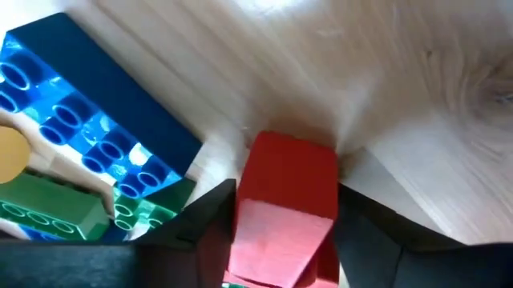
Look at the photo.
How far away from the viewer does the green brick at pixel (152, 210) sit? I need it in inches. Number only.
4.5

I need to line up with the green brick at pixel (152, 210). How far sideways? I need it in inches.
left by 2.2

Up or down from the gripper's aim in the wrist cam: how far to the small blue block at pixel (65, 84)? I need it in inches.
up by 1.8

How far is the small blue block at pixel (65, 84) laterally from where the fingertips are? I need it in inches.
left by 2.6

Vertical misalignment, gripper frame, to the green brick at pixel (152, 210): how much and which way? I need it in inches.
down by 0.4

